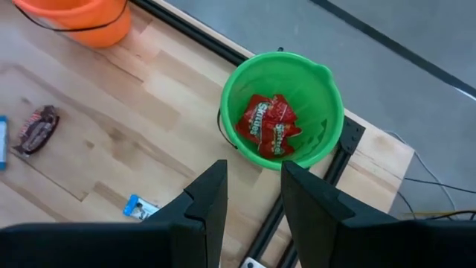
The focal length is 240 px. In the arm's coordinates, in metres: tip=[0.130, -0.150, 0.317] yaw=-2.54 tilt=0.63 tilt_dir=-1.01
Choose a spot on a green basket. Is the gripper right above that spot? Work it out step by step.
Green basket: at (278, 73)
Spot straight below the gripper: (237, 192)
Offset right in the picture ~ 0.060 m
Offset up in the picture ~ 0.178 m
Picture right, in the arm's axes = (cos(yaw), sin(yaw)) = (cos(-2.54), sin(-2.54)) = (-0.824, -0.566)
Picture up, in the arm's axes = (-sin(yaw), cos(yaw)) = (0.566, -0.824)
Move = offset right * picture right + offset up * picture up = 0.060 * (-0.824, -0.566) + 0.178 * (0.566, -0.824) = (0.051, -0.181) m
New position = tip + move = (0.130, -0.150) + (0.051, -0.181) = (0.181, -0.331) m
Distance to move = sqrt(0.051**2 + (-0.181)**2) = 0.188 m
Lined up (within 0.02 m)? 0.188 >= 0.02, so no
